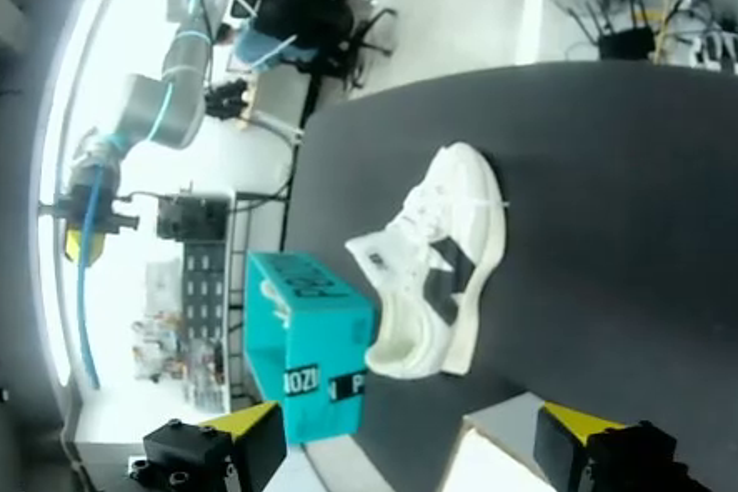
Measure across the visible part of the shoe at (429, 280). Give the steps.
True span: about 22.0 cm
Opposite edges: (422, 183), (436, 371)
Apparent span = sqrt((436 - 422)^2 + (371 - 183)^2) = 189 px
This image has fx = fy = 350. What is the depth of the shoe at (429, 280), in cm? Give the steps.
Distance = focal length * true span / apparent span = 350 * 22.0 / 189 = 40.7 cm
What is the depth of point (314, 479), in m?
2.841
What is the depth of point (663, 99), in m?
0.233
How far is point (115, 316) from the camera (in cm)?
249.3
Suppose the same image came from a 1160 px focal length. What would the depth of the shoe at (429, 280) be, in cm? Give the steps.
Distance = focal length * true span / apparent span = 1160 * 22.0 / 189 = 135.0 cm
